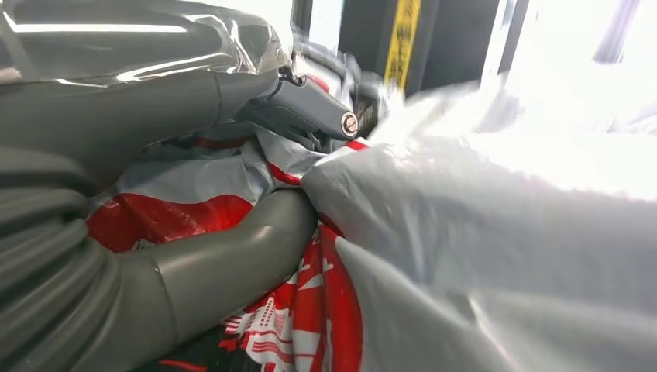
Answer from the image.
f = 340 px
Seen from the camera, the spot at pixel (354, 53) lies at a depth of 34.9 centimeters.
